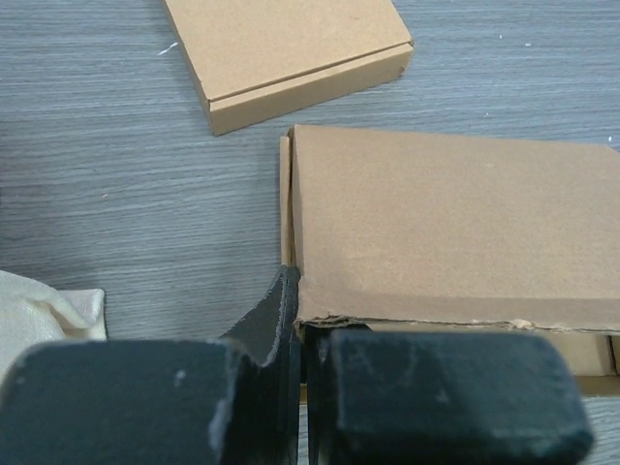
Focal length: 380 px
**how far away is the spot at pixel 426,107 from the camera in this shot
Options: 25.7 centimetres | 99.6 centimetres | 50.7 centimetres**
25.7 centimetres

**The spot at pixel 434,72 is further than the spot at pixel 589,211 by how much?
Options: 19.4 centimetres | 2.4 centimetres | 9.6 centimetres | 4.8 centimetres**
9.6 centimetres

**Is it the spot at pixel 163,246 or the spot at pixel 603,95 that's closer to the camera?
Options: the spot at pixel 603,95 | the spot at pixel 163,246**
the spot at pixel 163,246

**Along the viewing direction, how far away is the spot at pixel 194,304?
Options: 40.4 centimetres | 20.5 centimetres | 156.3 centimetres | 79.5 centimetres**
20.5 centimetres

